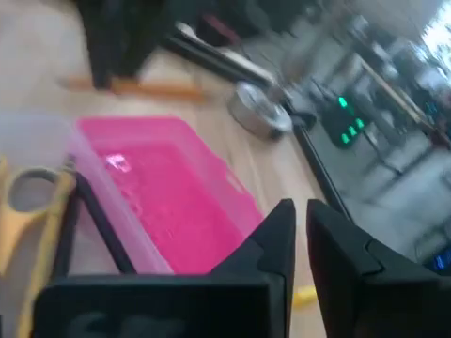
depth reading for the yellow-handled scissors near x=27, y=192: 224 mm.
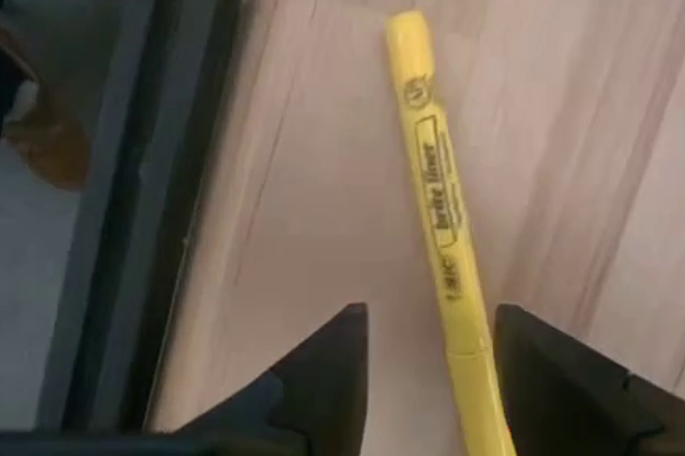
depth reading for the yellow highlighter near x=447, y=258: 112 mm.
